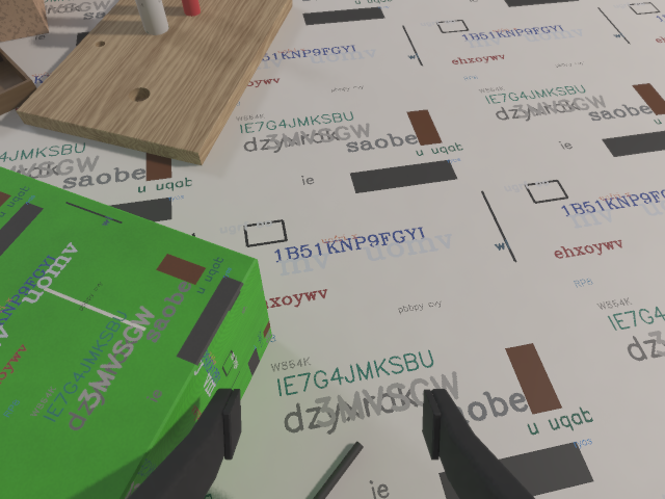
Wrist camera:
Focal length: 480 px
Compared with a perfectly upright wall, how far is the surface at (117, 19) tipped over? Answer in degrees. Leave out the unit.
90

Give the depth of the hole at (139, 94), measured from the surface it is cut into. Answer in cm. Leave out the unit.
0.9

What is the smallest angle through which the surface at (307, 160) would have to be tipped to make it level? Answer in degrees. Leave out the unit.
0

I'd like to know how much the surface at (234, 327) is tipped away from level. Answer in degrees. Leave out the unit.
90

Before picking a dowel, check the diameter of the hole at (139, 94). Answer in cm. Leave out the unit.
1.4

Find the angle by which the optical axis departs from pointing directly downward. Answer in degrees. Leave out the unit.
33

